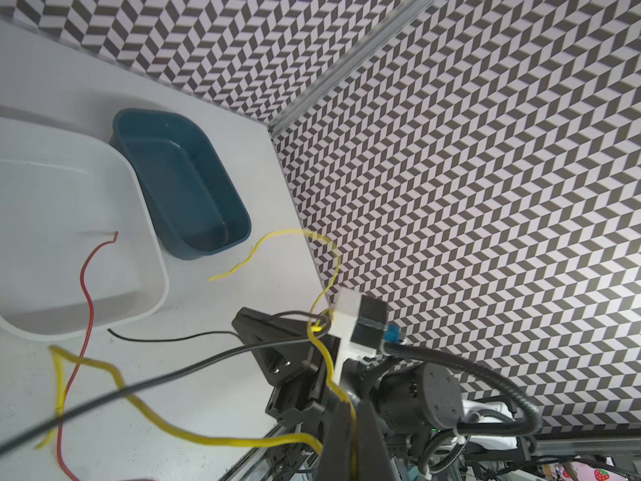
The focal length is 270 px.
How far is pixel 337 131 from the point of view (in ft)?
2.66

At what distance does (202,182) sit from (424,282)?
58.9 cm

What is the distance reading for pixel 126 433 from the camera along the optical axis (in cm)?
37.1

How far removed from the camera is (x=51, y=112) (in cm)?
47.7

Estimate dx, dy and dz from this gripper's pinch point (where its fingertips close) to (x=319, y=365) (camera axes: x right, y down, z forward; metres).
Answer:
(-0.009, 0.052, 0.155)

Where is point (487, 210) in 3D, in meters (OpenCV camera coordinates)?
(0.401, -0.067, 0.611)

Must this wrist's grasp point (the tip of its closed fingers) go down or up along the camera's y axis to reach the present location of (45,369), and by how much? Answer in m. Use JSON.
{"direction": "down", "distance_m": 0.089}

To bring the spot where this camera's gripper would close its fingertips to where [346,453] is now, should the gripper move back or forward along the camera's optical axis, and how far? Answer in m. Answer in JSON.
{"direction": "back", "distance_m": 0.026}

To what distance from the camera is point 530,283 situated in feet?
1.86

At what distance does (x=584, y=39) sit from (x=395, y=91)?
37.5 cm

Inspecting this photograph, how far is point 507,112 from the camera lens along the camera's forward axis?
579mm

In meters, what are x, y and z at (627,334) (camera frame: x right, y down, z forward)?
(0.624, 0.176, 0.470)

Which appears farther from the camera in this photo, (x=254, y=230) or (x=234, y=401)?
(x=254, y=230)

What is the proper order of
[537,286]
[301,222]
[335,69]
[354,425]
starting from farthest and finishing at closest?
[301,222] → [335,69] → [537,286] → [354,425]

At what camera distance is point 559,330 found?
0.54m

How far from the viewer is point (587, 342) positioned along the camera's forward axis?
0.51m

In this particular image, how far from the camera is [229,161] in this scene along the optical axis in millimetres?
761

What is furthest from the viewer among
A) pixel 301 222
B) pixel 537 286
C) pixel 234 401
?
pixel 301 222

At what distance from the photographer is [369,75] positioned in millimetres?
751

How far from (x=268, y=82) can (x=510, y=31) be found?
22.67 inches

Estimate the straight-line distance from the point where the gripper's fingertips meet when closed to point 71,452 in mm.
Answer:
425

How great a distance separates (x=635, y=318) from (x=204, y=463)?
32.85 inches

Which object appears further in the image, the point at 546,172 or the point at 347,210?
the point at 347,210

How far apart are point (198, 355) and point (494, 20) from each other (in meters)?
0.88

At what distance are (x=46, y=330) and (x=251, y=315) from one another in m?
0.28

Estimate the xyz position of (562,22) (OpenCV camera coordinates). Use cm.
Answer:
(47.6, -40.3, 51.7)

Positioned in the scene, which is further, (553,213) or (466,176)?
(466,176)
